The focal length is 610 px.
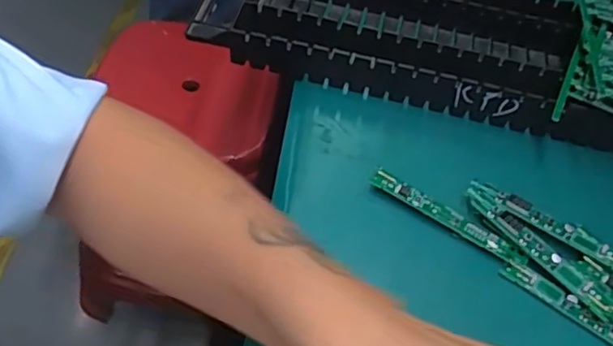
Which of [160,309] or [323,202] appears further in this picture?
[160,309]

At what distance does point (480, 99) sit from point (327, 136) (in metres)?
0.116

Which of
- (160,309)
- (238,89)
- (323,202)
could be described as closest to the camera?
(323,202)

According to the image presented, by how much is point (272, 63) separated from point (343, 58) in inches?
2.23

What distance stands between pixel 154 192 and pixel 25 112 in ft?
0.228

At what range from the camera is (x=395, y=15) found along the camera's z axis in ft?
1.694

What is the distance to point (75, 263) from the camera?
100.2 cm

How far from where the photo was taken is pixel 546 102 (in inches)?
17.12

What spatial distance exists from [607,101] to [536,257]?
13.3cm

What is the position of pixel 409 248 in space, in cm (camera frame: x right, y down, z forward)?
(6.5, 4.8, 38.9)

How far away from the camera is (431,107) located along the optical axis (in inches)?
18.09

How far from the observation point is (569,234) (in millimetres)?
388

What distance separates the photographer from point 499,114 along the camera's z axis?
1.475 feet

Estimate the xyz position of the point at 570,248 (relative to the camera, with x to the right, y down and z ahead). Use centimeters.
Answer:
(16.6, 4.8, 38.5)

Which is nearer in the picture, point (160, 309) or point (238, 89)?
point (238, 89)

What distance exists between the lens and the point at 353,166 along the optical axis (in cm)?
41.5

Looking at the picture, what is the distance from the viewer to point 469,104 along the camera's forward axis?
1.471 feet

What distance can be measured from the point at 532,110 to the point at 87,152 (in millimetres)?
304

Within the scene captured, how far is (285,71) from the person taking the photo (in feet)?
1.539

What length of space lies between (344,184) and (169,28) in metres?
0.598

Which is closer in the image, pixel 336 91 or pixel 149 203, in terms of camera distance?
pixel 149 203

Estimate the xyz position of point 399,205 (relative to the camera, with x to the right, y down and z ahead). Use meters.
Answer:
(0.060, 0.021, 0.398)

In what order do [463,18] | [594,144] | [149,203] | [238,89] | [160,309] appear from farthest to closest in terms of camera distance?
1. [160,309]
2. [238,89]
3. [463,18]
4. [594,144]
5. [149,203]
